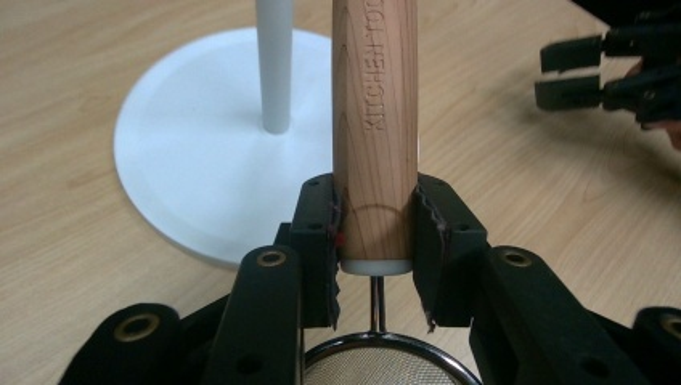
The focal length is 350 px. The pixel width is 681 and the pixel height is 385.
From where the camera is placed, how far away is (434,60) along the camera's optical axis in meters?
0.328

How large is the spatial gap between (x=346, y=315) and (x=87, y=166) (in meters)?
0.193

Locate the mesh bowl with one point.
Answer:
[378, 363]

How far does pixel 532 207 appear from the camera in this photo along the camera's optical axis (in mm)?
261

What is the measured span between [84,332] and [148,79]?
6.79 inches

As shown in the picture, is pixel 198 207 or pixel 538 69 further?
pixel 538 69

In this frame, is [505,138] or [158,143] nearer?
[158,143]

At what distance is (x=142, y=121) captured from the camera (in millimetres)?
236

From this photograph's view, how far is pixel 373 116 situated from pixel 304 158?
15.4 cm

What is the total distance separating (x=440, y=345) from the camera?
0.204 metres

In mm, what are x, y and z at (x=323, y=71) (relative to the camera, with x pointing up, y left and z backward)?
(99, 14, -283)

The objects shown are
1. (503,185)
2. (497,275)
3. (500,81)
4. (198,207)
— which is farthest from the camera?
(500,81)

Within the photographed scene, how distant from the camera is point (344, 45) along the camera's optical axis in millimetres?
92

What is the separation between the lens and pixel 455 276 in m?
0.078

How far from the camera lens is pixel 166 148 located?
229 millimetres

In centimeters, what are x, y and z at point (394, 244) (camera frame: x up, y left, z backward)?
(-1.4, -1.4, -9.3)

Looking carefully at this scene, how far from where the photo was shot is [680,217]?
276 millimetres

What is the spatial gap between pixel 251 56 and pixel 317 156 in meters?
0.107
